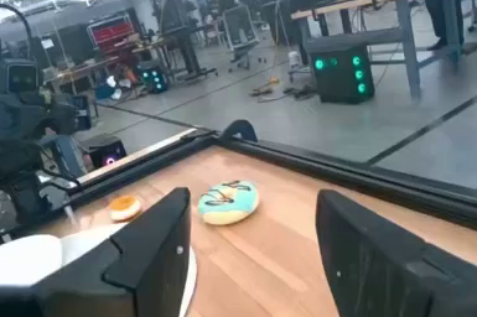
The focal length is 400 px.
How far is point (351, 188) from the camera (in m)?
0.503
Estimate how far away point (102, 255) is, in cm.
6.9
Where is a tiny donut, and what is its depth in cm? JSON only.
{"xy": [125, 206], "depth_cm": 68.0}
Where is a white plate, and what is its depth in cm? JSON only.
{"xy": [24, 260], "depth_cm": 56.6}
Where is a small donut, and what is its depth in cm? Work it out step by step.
Location: (231, 199)
Opposite edges: (198, 211), (258, 196)
Size in pixels = √((258 − 198)² + (211 − 196)²) = 62 px
Actual size ≈ 8.1 cm
Depth = focal length × actual size ÷ size in pixels = 400 × 8.1 ÷ 62 = 52.3 cm
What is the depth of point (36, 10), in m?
4.651
